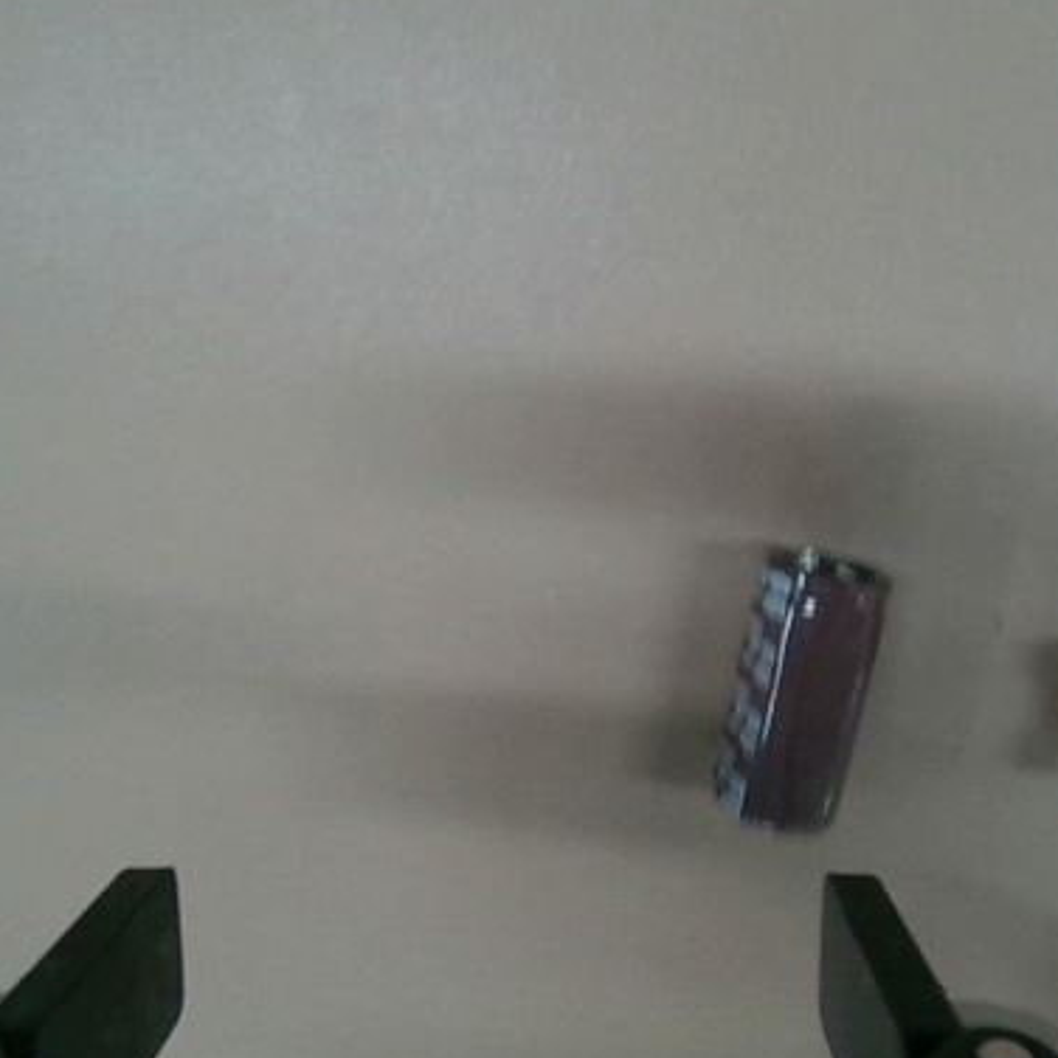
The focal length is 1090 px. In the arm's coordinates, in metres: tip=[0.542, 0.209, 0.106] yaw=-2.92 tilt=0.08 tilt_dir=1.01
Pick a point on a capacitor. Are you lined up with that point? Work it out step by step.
Capacitor: pixel (800, 687)
Going straight down, the gripper lands at: (554, 699)
Offset right in the picture ≈ 0.058 m
Offset up in the picture ≈ 0.012 m
Picture right, in the arm's axes = (cos(yaw), sin(yaw)) = (cos(-2.92), sin(-2.92)) = (-0.976, -0.220)
Picture up, in the arm's axes = (-sin(yaw), cos(yaw)) = (0.220, -0.976)
Move = offset right × picture right + offset up × picture up = 0.058 × (-0.976, -0.220) + 0.012 × (0.220, -0.976) = (-0.054, -0.024) m
New position = tip + move = (0.542, 0.209) + (-0.054, -0.024) = (0.488, 0.185) m
Distance to move = √((-0.054)² + (-0.024)²) = 0.059 m
Lined up (within 0.02 m)? 0.059 ≥ 0.02, so no
